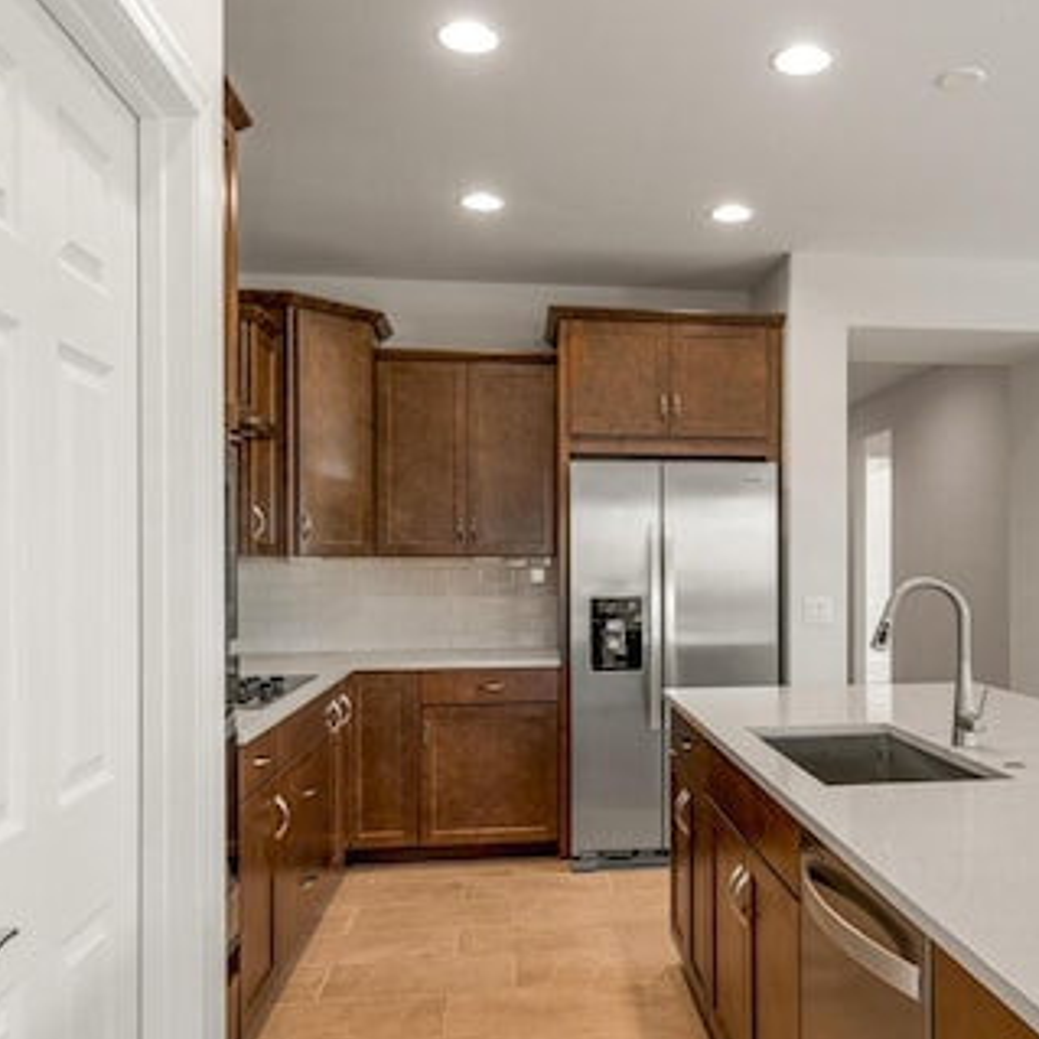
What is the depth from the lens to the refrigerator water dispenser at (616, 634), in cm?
441.8
